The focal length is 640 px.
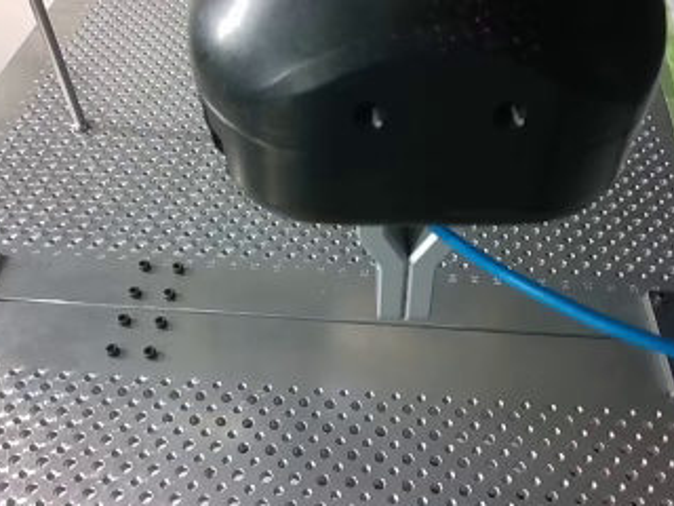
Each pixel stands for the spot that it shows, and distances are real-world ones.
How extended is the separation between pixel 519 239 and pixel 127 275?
1.186 ft

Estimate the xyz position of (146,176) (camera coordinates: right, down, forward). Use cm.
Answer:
(-19.4, -7.8, 66.4)

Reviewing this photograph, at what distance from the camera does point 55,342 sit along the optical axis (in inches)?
20.79

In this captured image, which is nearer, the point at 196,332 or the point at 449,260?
the point at 196,332

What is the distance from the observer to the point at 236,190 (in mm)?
650

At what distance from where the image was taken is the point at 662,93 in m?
0.760

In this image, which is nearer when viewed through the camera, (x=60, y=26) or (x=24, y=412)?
(x=24, y=412)

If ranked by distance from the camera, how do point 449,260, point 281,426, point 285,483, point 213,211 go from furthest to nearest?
point 213,211
point 449,260
point 281,426
point 285,483

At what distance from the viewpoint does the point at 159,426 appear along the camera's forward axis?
47.7 centimetres

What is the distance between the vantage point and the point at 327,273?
57.6 cm

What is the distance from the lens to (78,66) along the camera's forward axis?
79.9 cm

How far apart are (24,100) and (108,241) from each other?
26.4 cm

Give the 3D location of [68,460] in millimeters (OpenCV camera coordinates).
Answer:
(-192, 148, 461)

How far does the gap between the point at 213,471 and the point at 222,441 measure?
0.021 metres

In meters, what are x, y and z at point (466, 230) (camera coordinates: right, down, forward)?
(0.125, -0.021, 0.613)

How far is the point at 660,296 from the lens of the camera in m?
0.549

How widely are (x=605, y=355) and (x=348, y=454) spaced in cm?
22.7

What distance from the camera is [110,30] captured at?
0.855 m

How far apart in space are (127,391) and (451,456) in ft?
0.828

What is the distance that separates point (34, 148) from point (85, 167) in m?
0.068

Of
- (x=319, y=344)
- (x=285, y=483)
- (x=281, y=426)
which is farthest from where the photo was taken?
(x=319, y=344)

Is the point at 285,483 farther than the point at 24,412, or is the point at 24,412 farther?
the point at 24,412

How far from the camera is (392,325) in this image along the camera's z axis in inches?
21.17
